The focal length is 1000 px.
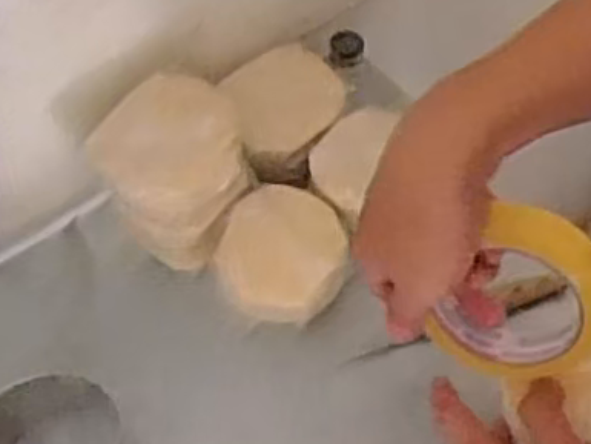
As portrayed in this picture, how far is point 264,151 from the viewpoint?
0.64 metres

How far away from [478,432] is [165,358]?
0.20 metres

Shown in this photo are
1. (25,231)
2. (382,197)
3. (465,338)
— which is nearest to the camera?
(382,197)

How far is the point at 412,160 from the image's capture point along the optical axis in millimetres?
438

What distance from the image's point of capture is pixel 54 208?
2.170ft

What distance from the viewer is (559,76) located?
391 millimetres

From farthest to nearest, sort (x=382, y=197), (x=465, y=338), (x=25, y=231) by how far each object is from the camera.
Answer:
(x=25, y=231), (x=465, y=338), (x=382, y=197)

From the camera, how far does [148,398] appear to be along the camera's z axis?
0.58 m

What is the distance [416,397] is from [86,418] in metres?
0.19

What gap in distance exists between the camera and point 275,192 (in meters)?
0.62

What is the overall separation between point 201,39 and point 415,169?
27.8 centimetres

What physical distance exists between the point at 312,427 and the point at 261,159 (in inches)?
6.78

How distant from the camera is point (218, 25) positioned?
0.68 meters

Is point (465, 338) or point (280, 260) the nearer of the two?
point (465, 338)

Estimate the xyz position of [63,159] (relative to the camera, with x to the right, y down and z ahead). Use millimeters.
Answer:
(-143, -39, 639)

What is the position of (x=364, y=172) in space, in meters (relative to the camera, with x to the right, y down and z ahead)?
(0.043, -0.030, 0.620)

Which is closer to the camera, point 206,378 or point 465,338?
point 465,338

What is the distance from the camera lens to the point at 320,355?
60.7cm

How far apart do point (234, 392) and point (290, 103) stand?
0.19 meters

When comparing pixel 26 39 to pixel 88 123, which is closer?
pixel 26 39

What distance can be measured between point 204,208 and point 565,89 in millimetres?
274

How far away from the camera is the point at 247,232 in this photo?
604 millimetres

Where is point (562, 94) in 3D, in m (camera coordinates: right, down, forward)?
(0.107, -0.051, 0.395)
